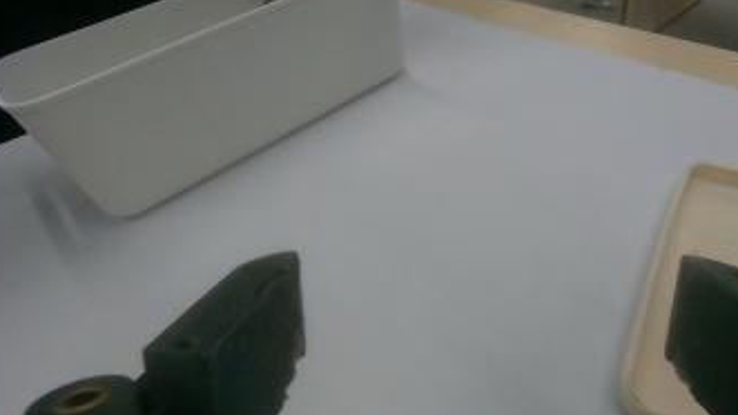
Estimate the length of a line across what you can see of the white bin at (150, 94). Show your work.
True size ≈ 25.6 cm
Edges: (42, 145), (397, 18)
Size in the image = √((397 - 42)² + (145 - 18)²) = 377 px
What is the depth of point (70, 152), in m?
0.29
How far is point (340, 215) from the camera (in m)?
0.31
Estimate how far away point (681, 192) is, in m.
0.27
